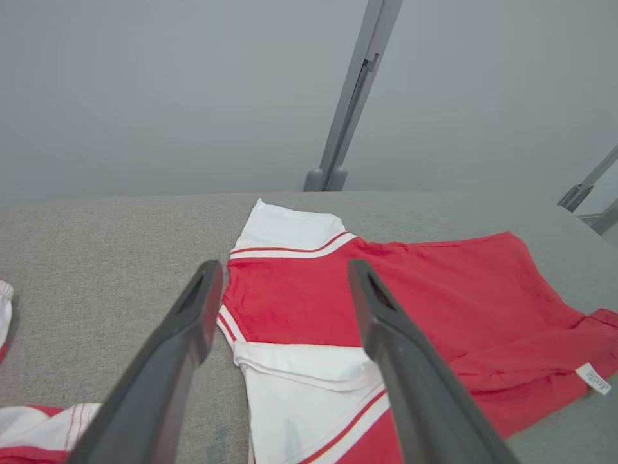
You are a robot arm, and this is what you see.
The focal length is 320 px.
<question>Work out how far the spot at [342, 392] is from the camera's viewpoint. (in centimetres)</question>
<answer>about 24.3 cm</answer>
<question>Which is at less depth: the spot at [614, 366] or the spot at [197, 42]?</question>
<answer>the spot at [614, 366]</answer>
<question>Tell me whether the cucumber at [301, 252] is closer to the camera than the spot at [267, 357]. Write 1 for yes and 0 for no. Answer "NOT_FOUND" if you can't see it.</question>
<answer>NOT_FOUND</answer>
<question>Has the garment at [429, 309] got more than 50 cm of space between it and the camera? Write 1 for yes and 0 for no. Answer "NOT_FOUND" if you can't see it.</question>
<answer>0</answer>
